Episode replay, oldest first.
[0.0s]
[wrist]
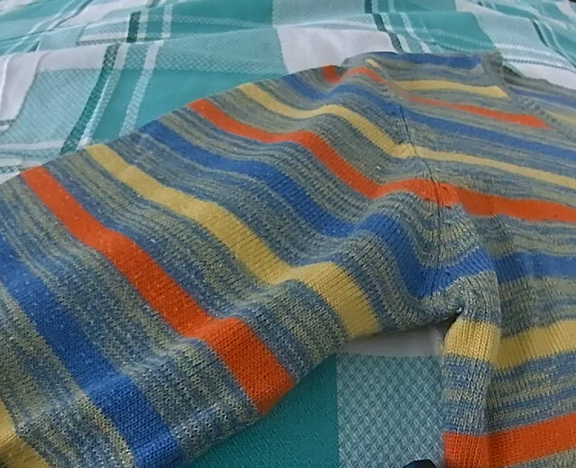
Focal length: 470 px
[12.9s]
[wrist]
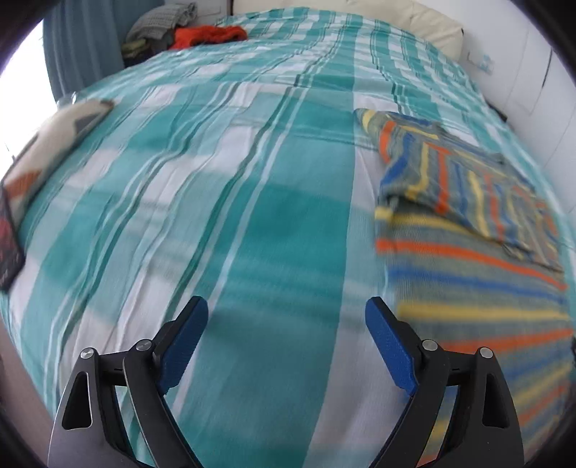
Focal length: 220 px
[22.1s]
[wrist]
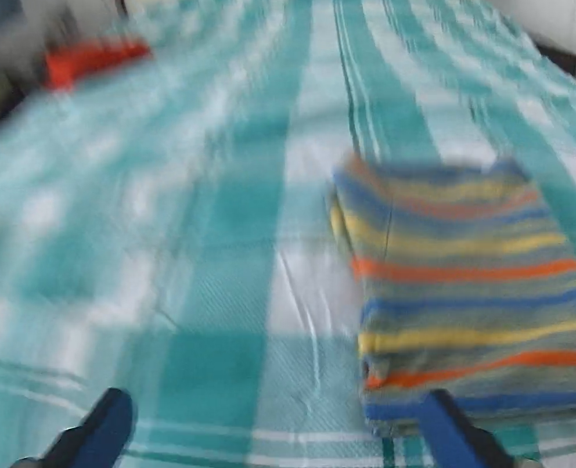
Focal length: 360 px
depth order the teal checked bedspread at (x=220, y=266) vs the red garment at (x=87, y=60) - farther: the red garment
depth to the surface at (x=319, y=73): 63.7 cm
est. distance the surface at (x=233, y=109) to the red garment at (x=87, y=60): 88.6 cm
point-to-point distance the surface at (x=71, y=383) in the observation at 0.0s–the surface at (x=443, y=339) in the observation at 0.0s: 9.4 cm
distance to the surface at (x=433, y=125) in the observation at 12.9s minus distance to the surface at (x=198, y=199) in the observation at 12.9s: 9.0 cm
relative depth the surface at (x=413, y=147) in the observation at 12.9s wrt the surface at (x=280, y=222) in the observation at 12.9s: 5.7 cm
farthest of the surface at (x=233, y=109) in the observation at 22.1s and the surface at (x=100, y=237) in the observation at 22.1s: the surface at (x=233, y=109) in the observation at 22.1s
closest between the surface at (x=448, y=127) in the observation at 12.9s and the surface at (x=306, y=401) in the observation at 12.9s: the surface at (x=306, y=401) in the observation at 12.9s
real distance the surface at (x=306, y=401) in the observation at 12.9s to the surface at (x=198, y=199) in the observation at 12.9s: 15.3 cm
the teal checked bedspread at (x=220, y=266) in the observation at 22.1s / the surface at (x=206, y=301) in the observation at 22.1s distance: 3.4 cm
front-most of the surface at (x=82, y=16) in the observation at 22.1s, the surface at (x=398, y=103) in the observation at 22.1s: the surface at (x=398, y=103) in the observation at 22.1s
